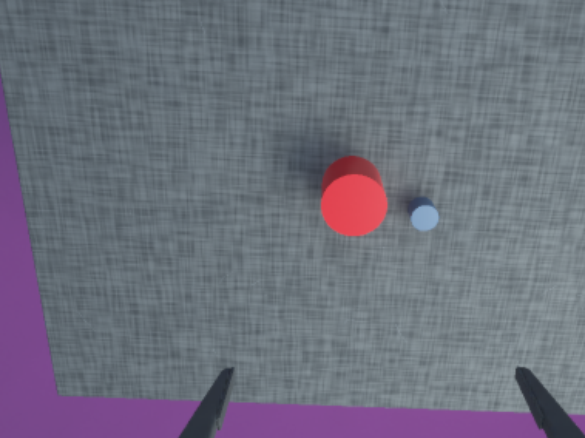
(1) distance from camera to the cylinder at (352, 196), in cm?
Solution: Roughly 40.5 cm.
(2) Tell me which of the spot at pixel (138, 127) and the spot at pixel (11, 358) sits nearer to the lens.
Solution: The spot at pixel (138, 127).
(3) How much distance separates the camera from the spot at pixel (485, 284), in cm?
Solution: The depth is 48.3 cm.
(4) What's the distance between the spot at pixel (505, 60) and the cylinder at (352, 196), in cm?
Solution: 16.3 cm or so.
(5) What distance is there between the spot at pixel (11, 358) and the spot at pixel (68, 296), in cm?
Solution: About 110.5 cm apart.
